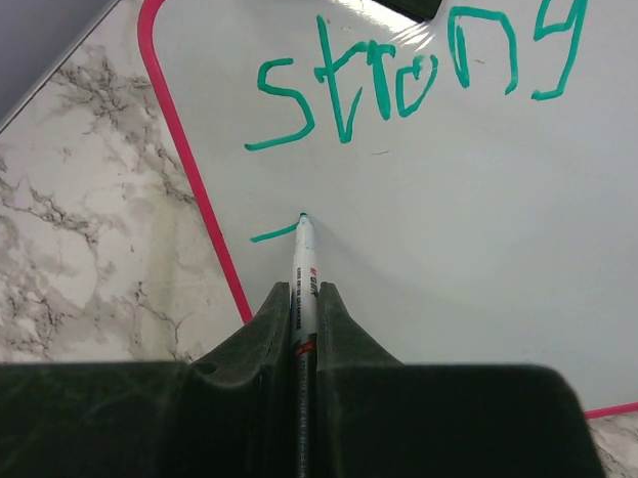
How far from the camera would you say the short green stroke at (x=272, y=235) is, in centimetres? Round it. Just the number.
20
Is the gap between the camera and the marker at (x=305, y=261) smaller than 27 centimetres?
Yes
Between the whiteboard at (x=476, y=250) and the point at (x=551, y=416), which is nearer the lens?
point at (x=551, y=416)
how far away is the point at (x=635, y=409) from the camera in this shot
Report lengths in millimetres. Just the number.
243
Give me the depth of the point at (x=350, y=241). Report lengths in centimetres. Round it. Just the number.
20
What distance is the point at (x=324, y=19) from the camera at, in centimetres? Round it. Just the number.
16
